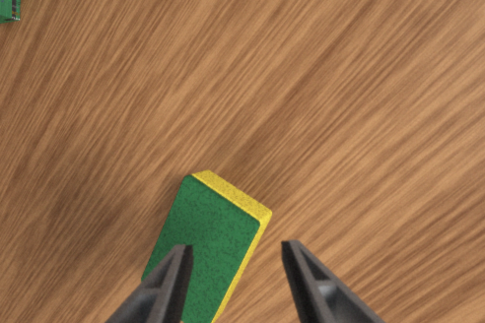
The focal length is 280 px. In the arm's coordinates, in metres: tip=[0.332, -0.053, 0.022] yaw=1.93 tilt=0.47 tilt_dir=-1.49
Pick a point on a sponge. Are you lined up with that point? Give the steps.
Sponge: at (215, 241)
Spot straight below the gripper: (303, 188)
Offset right in the image ≈ -0.050 m
Offset up in the image ≈ -0.030 m
Image right, in the arm's axes = (cos(yaw), sin(yaw)) = (cos(1.93), sin(1.93)) = (-0.352, 0.936)
Image up, in the arm's axes = (-sin(yaw), cos(yaw)) = (-0.936, -0.352)
Move = offset right * image right + offset up * image up = -0.050 * (-0.352, 0.936) + (-0.030) * (-0.936, -0.352) = (0.046, -0.036) m
Target = tip + move = (0.332, -0.053) + (0.046, -0.036) = (0.378, -0.089) m
Distance to move = sqrt(0.046^2 + (-0.036)^2) = 0.058 m
Lined up (within 0.02 m)? 0.058 >= 0.02, so no
